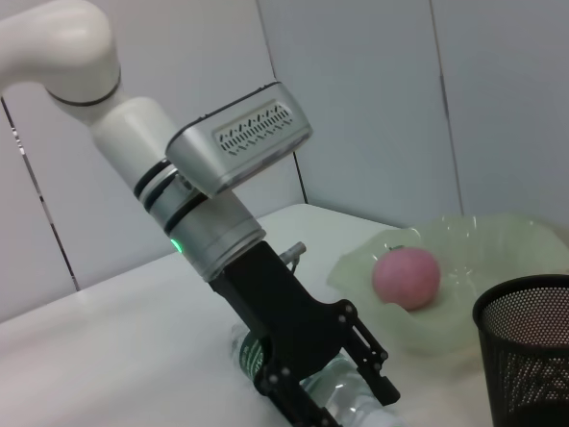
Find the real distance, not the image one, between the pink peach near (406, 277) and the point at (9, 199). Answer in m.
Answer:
0.570 m
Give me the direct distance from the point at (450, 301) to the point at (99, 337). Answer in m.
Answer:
0.412 m
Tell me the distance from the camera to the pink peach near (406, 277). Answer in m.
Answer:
0.558 m
